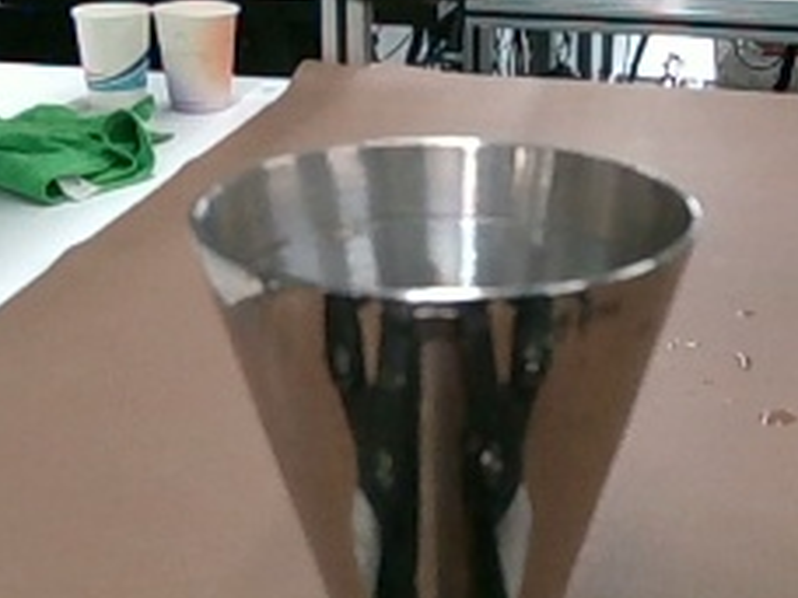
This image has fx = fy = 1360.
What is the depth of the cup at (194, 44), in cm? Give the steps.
Physical span ≈ 9.3 cm
Opposite edges: (194, 1), (194, 110)
Apparent span = 110 - 1 = 109 px
Distance from the camera = focal length · physical span / apparent span = 1360 · 9.3 / 109 = 116.0 cm
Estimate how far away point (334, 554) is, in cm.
12.7
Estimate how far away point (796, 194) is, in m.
0.972
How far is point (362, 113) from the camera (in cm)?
115.6
